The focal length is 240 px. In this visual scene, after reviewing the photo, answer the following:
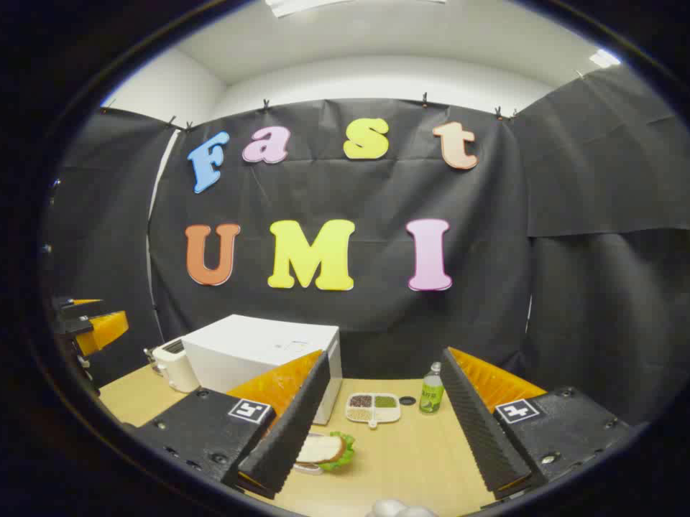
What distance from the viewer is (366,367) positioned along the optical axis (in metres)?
0.86

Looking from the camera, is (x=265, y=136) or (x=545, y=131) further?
(x=265, y=136)

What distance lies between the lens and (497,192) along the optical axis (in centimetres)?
77.2

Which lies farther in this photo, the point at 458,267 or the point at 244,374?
the point at 458,267

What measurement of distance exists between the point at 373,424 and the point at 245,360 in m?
0.39

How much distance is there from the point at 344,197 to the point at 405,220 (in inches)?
10.50

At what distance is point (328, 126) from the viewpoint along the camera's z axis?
0.90 metres

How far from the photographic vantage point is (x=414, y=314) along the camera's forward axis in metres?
0.83

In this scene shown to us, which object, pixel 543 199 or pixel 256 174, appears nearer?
pixel 543 199

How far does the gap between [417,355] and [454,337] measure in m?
0.17

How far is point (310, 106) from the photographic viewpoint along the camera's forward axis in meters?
0.92

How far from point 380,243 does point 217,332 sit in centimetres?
69.1

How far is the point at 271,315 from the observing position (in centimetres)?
91.8

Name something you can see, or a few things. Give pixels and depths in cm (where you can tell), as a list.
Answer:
- microwave oven [254, 348]: 52.3 cm
- small white toaster-like appliance [175, 365]
- green bottle [431, 391]: 47.3 cm
- shallow white divided tray [372, 408]: 55.2 cm
- sandwich [325, 450]

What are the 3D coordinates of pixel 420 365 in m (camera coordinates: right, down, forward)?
(0.302, 0.511, 0.820)

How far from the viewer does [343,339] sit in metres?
0.88

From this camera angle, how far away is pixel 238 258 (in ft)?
3.00

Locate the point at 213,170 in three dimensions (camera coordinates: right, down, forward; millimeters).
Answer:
(-691, -506, 957)
